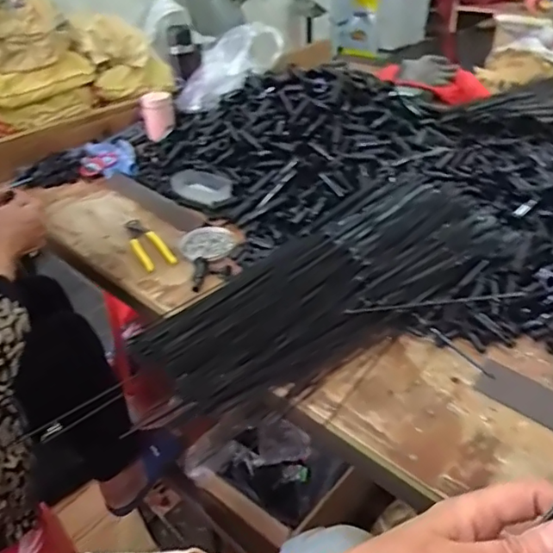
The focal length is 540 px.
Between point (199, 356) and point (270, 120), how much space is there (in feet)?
1.930

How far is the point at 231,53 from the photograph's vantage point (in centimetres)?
126.2

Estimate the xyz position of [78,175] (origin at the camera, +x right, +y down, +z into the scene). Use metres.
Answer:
(-0.420, -0.215, 1.157)

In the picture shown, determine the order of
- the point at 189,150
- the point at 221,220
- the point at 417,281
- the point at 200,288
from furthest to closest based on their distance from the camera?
the point at 189,150, the point at 221,220, the point at 200,288, the point at 417,281

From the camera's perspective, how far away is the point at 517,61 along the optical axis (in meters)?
2.094

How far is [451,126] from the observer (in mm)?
1143

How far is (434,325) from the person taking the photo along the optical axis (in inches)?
26.77

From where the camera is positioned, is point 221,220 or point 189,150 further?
point 189,150

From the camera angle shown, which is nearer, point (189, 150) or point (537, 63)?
point (189, 150)

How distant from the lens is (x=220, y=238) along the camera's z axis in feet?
3.009

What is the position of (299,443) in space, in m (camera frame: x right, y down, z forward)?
(0.050, 0.366, 1.198)

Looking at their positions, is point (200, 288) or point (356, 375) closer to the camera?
point (356, 375)

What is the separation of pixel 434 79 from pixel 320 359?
3.288ft

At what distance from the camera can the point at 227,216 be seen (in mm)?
966

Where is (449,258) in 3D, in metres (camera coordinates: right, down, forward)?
(0.232, -0.024, 0.732)

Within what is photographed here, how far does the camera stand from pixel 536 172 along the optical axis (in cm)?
86.1

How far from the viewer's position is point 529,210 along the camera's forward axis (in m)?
0.792

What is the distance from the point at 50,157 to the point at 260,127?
1.555ft

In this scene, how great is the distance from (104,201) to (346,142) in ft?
1.606

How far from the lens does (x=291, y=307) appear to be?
701 mm

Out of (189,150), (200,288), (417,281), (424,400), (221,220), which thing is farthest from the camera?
(189,150)

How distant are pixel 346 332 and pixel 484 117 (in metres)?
0.682

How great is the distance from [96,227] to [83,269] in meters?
0.149
